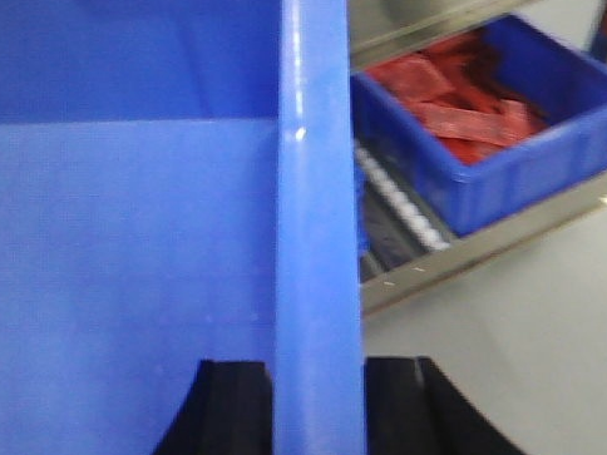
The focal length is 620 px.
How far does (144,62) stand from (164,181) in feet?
0.19

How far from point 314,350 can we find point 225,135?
23.6 cm

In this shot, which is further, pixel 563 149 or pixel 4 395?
pixel 563 149

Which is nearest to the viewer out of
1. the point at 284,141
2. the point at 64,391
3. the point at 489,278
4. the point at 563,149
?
the point at 284,141

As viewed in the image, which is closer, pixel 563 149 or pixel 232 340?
pixel 232 340

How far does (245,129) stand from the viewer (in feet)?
1.11

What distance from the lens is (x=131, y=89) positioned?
30.8 centimetres

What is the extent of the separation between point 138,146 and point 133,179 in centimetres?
1.8

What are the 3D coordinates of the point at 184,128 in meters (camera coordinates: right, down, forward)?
(-0.062, -0.051, 0.324)

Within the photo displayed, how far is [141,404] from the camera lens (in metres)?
0.27

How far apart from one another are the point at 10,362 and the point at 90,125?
0.12 m

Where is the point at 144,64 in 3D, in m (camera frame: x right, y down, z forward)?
(-0.077, -0.079, 0.306)

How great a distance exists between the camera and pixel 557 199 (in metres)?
1.14

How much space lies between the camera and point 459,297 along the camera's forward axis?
138.8cm

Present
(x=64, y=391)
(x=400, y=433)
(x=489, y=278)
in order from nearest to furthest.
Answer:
(x=400, y=433) < (x=64, y=391) < (x=489, y=278)

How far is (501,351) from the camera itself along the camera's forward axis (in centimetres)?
128.3

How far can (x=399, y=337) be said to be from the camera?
1.37 m

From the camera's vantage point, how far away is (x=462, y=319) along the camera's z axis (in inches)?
53.27

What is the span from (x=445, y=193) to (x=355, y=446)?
1.07m

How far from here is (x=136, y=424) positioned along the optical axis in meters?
0.26

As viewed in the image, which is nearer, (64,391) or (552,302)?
(64,391)

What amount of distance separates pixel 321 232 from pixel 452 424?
3.6 cm

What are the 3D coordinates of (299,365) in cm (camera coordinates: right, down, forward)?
(-0.1, 2.4, 10.7)
